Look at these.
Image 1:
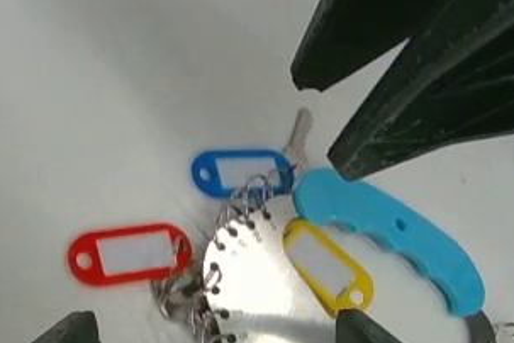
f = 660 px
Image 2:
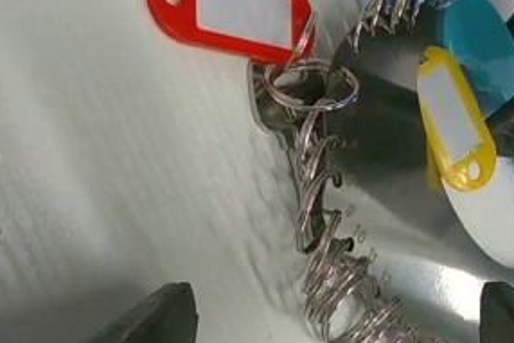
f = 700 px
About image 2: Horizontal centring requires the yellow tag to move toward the left.
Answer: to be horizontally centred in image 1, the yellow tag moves left.
